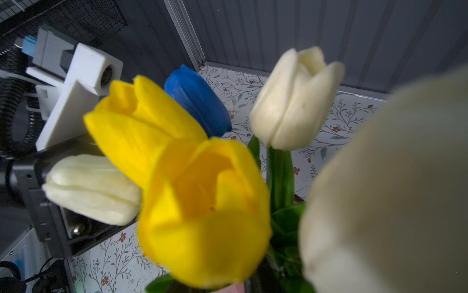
The sideways direction that takes the gripper toward the blue tulip at (186, 86) is left.
the yellow flower at (205, 229) is the destination; in depth from the camera, the blue tulip at (186, 86) goes closer
For the yellow flower at (205, 229) to get to the white tulip at (296, 96), it must be dragged across the image to the right.
The answer for where the white tulip at (296, 96) is vertically in the image relative to the yellow flower at (205, 229) is up.
In this shot, the vertical image direction of the blue tulip at (186, 86) with respect to the yellow flower at (205, 229) is up.
